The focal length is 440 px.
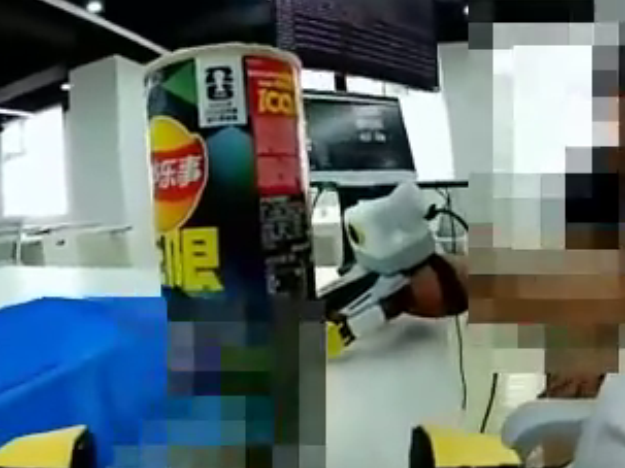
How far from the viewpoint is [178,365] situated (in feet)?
0.510

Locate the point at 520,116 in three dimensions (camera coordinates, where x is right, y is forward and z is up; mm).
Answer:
(2216, 4077, 1197)

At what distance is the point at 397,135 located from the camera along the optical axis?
3.888 feet

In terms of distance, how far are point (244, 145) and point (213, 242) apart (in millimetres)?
36

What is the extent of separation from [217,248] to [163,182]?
3.2 cm

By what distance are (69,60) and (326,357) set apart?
16.685 feet

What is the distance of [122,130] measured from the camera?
159.01 inches

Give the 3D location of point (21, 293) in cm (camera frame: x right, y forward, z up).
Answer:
(-55.3, 69.4, -11.9)

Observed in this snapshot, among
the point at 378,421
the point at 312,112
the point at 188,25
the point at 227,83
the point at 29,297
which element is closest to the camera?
the point at 227,83

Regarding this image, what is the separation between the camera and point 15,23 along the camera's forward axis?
3.026 metres

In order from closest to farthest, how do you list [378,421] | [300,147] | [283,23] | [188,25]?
[300,147] → [378,421] → [283,23] → [188,25]

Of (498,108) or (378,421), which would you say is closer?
(378,421)

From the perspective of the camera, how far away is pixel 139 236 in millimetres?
4235

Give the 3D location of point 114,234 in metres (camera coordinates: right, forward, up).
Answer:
(-1.769, 3.622, -0.004)

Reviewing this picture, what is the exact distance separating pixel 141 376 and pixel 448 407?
0.675ft

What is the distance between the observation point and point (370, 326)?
38.1cm

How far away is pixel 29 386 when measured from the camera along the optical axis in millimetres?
150

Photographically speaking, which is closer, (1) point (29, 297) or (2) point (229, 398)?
(2) point (229, 398)

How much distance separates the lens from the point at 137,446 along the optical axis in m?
0.235

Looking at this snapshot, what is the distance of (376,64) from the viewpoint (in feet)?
3.494

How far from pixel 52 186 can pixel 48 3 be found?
2.793 m

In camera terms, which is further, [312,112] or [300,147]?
[312,112]

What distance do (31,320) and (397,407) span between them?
30.9 cm
